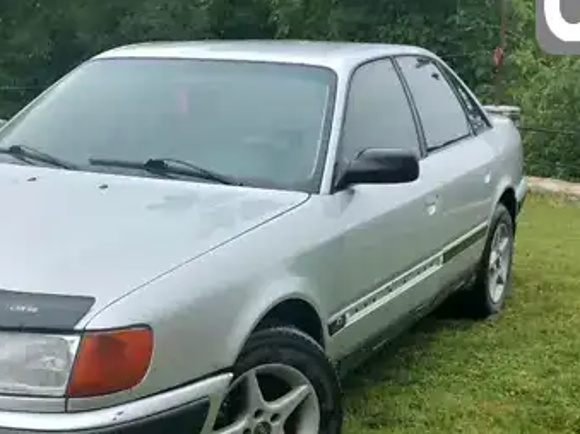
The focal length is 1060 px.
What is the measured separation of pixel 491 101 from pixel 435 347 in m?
17.5

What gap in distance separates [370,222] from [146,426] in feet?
4.84

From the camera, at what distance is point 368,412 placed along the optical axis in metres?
4.19

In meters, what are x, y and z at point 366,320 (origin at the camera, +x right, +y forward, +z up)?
(0.28, 3.89, -0.38)

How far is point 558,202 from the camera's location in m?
10.2

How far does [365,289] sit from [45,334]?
5.22ft

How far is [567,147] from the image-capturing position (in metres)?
19.2

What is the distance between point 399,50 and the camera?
194 inches

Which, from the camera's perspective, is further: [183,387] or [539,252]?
[539,252]

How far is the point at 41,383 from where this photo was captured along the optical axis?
8.15ft

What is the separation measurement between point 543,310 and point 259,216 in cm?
309

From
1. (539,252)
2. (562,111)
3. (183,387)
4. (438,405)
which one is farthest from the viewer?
(562,111)

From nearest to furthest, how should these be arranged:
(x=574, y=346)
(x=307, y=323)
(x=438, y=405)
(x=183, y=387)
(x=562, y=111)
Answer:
(x=183, y=387)
(x=307, y=323)
(x=438, y=405)
(x=574, y=346)
(x=562, y=111)

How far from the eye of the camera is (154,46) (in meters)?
4.53

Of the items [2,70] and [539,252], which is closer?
[539,252]

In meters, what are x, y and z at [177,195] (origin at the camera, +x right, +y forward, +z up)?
(-0.37, 3.43, 0.07)

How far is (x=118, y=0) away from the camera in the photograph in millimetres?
32640

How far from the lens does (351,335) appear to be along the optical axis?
377 cm

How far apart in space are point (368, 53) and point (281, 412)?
1.87 m

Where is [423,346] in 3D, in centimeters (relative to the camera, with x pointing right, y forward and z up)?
(64, 516, -62)

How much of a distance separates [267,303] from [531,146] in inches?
619

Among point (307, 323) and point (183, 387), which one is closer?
point (183, 387)

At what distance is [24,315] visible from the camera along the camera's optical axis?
2.49m
